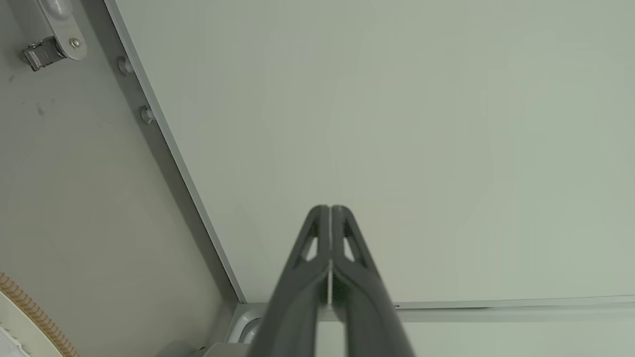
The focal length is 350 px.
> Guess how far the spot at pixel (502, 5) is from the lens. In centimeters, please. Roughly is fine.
approximately 51 centimeters
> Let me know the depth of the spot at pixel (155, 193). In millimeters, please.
approximately 767 millimeters
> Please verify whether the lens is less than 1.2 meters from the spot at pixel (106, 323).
yes
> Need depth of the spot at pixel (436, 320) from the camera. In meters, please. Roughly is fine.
approximately 0.89 meters
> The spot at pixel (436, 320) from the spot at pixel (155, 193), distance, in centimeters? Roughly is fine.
approximately 76 centimeters
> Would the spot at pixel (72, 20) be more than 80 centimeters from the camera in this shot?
no
